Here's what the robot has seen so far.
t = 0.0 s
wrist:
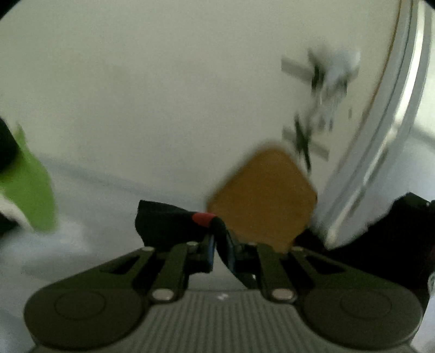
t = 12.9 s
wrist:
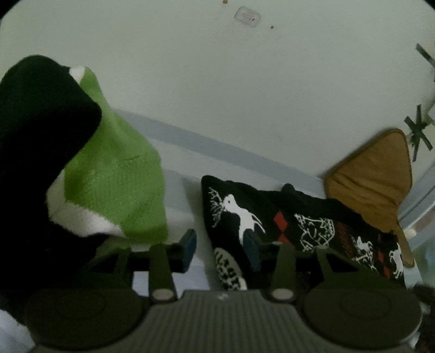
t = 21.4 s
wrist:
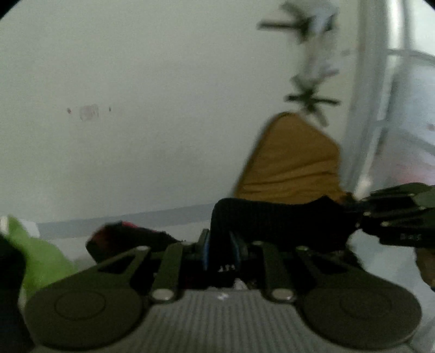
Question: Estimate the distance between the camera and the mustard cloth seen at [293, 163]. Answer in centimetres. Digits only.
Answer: 51.2

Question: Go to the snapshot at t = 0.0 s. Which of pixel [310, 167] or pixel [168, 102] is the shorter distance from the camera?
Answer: pixel [168, 102]

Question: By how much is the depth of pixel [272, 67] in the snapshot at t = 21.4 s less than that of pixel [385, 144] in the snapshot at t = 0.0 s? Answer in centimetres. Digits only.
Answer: 18.5

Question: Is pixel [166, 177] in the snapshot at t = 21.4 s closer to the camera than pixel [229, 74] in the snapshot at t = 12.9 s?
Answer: Nope.

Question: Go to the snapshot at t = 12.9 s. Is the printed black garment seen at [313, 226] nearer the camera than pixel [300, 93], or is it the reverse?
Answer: printed black garment seen at [313, 226]

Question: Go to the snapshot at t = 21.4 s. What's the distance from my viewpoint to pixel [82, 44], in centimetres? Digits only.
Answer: 21.5

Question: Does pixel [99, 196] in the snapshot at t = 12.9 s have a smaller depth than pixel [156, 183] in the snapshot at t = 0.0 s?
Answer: Yep.

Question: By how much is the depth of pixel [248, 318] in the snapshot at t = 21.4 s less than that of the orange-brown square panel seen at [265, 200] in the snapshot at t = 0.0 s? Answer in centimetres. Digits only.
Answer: 47.7

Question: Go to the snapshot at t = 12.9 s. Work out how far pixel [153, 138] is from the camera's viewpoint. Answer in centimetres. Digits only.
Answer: 29.7

